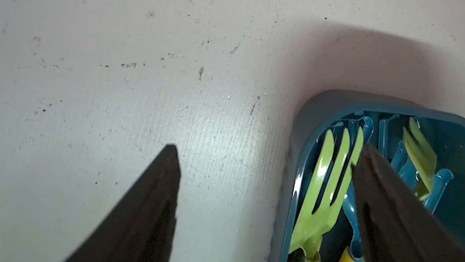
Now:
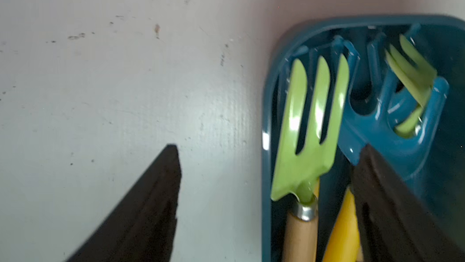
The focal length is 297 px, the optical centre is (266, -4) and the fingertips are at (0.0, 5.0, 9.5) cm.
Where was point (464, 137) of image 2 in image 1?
[457, 222]
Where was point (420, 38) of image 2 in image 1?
[425, 123]
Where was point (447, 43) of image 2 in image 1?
[448, 133]
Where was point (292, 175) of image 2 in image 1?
[304, 231]
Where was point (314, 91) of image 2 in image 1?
[337, 156]
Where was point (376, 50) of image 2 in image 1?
[386, 125]
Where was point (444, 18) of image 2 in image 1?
[454, 116]
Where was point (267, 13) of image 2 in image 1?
[300, 75]
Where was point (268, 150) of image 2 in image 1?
[295, 204]
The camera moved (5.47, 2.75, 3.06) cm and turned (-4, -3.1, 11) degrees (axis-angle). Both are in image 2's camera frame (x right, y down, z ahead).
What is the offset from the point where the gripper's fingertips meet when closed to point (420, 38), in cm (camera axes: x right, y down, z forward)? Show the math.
Match in image 1: (425, 123)
Lens distortion: small
With the camera's turn undone = (425, 123) rotated by (4, 3.1, -11) degrees = (462, 69)
Shift in x = 462 - 420 = 42 px
Pixels from centre = 462 - 266 = 196 px
Depth = (focal length × move right - pixels from centre × move ahead) / shift = (297 × 5.47 - 196 × 3.06) / 42 = (1624.59 - 599.76) / 42 = 1024.83 / 42 = 24.4 cm
Right of the camera ≈ 12.7 cm
Down from the camera ≈ 3.2 cm
From the fingertips = (right, down, depth) - fingertips = (12.7, 3.2, 24.4) - (0.0, 5.0, 9.5) = (12.7, -1.8, 14.9) cm
Between the fingers? no
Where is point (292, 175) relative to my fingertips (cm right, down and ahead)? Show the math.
Match in image 1: (304, 231)
Lens distortion: small
With the camera's turn undone = (304, 231) rotated by (4, 3.1, -11) degrees = (359, 189)
Shift in x = 359 - 292 = 67 px
Pixels from centre = 359 - 266 = 93 px
Depth = (focal length × move right - pixels from centre × move ahead) / shift = (297 × 5.47 - 93 × 3.06) / 67 = (1624.59 - 284.58) / 67 = 1340.01 / 67 = 20.0 cm
Right of the camera ≈ 1.8 cm
Down from the camera ≈ 11.3 cm
From the fingertips = (right, down, depth) - fingertips = (1.8, 11.3, 20.0) - (0.0, 5.0, 9.5) = (1.8, 6.3, 10.5) cm
Between the fingers? no
